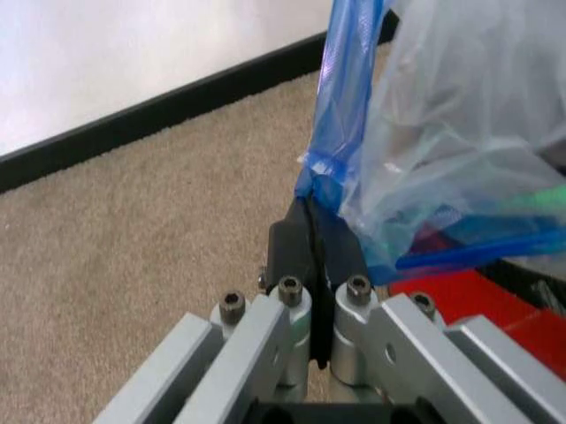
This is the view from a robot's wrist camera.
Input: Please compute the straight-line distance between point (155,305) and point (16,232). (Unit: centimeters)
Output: Estimated: 29.6 centimeters.
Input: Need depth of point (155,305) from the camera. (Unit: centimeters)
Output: The camera is 37.4 centimeters from point (155,305).
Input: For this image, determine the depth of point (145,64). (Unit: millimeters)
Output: 456 millimeters from the camera.
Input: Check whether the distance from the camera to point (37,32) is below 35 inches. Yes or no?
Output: yes
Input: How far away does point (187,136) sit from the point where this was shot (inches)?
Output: 20.0 inches or so.
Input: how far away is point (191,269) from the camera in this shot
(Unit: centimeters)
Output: That's 38.9 centimeters.
